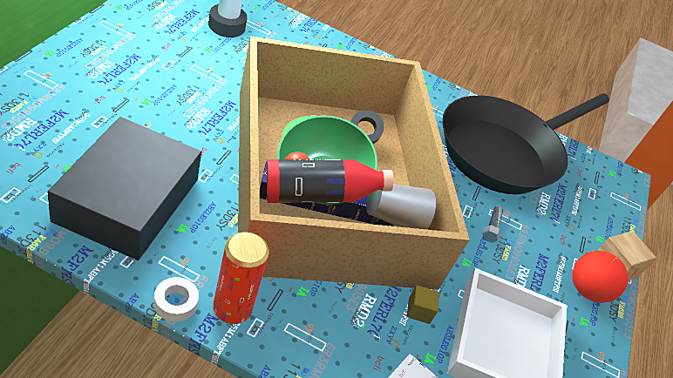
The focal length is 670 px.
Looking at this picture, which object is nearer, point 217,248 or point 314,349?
point 314,349

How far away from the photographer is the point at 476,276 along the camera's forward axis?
3.262ft

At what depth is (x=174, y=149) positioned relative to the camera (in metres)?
0.979

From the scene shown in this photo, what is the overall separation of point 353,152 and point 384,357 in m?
0.318

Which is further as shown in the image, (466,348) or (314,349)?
(466,348)

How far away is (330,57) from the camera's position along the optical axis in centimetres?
115.2

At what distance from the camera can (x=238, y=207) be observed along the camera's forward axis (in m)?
1.016

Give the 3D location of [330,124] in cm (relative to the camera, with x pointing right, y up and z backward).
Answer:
(-0.9, 10.0, -103.9)

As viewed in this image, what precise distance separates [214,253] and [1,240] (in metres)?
0.283

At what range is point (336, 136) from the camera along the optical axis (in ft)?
3.442

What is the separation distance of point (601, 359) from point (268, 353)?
49.4 cm

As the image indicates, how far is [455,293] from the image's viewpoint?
1.010 m

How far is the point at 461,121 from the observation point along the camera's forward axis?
50.96 inches

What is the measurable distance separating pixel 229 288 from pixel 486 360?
375 millimetres

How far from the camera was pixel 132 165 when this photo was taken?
0.938 metres

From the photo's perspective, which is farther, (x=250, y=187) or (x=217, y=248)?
(x=217, y=248)

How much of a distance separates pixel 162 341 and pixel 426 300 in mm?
1038

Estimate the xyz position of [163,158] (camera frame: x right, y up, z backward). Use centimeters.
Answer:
(-24.8, 4.3, -96.0)

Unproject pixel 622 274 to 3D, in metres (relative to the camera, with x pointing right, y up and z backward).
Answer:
(0.429, -0.129, -1.023)

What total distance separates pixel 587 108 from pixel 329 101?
0.513 meters

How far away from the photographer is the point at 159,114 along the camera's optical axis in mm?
1114
